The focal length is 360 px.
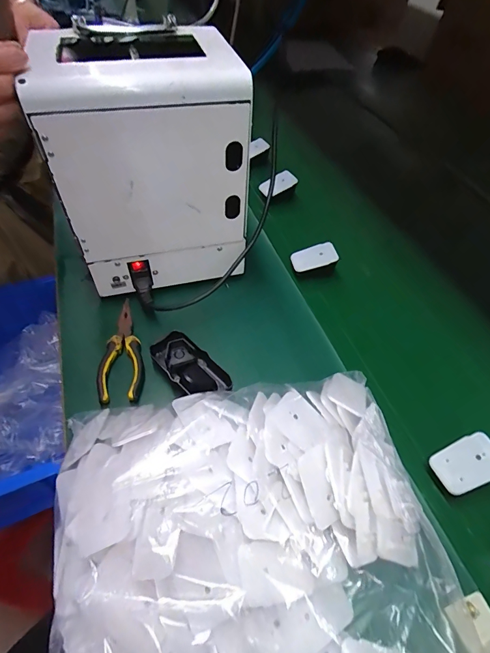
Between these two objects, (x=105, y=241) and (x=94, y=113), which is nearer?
(x=94, y=113)

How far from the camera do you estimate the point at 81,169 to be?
379mm

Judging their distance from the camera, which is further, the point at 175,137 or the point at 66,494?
the point at 175,137

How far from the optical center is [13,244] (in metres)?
0.731

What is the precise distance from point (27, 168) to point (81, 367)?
0.359m

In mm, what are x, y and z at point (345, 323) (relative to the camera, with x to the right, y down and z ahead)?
(182, -5, 655)

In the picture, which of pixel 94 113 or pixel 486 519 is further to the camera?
pixel 486 519

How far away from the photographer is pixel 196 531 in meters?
0.283

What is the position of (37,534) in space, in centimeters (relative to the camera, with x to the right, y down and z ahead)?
(-34.5, 34.5, 60.3)

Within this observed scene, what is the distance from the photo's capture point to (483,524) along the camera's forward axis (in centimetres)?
37.8

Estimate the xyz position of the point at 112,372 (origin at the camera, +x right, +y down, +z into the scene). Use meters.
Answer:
(-0.166, 0.057, 0.452)

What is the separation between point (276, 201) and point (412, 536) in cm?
54.9

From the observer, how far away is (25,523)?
58.4 cm

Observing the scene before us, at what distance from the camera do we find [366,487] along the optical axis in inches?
13.10

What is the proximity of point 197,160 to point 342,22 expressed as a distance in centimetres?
113.7

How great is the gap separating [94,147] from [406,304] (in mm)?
552

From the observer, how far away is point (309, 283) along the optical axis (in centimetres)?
58.0

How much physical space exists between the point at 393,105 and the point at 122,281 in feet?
4.498

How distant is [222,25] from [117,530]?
31.38 inches

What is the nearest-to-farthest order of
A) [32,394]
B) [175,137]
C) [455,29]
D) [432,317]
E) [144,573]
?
[144,573]
[175,137]
[32,394]
[432,317]
[455,29]

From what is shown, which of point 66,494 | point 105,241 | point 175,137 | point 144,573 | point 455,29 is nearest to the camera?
point 144,573

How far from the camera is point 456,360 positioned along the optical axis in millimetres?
648

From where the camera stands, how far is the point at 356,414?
37.9 centimetres
